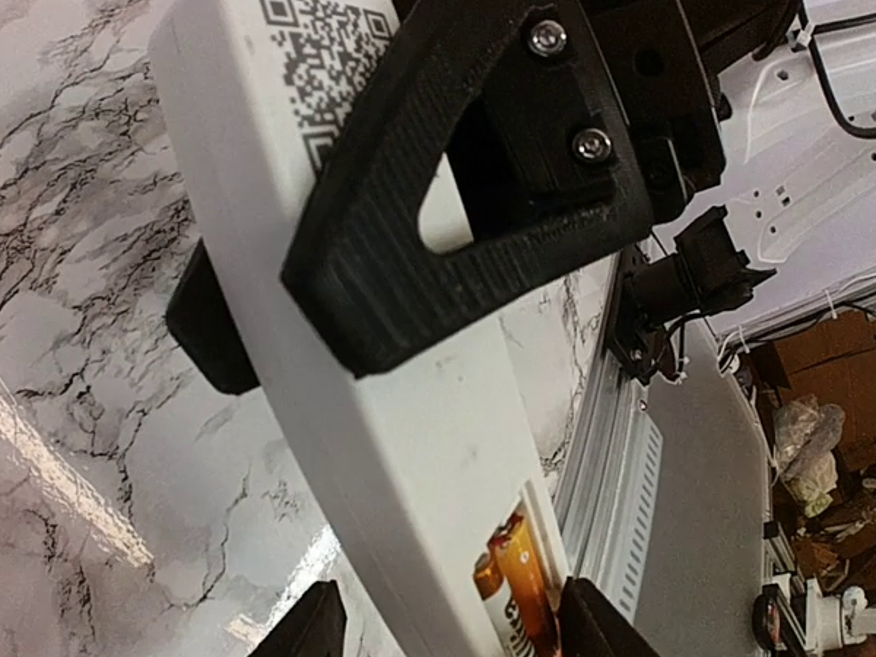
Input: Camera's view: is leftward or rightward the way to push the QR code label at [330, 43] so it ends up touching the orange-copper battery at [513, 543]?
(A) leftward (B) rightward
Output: (B)
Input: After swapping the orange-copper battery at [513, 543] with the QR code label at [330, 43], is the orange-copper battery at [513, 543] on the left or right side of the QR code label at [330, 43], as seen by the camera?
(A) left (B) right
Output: (A)
